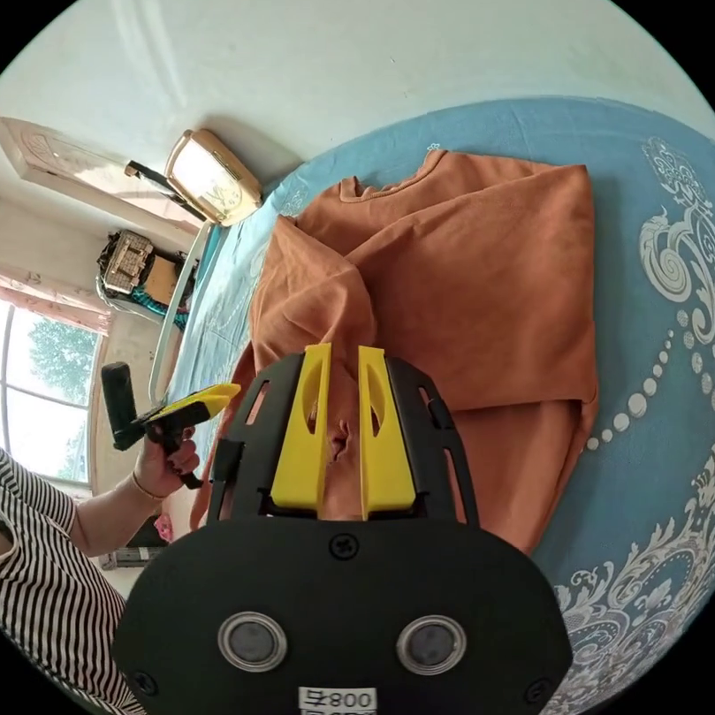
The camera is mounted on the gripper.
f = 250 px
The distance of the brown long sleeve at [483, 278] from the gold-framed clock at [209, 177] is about 1085mm.
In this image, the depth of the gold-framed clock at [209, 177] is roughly 735mm.
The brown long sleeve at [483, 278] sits 264mm from the camera.
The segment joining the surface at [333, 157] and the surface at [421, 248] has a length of 530mm.
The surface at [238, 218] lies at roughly 929mm from the camera.
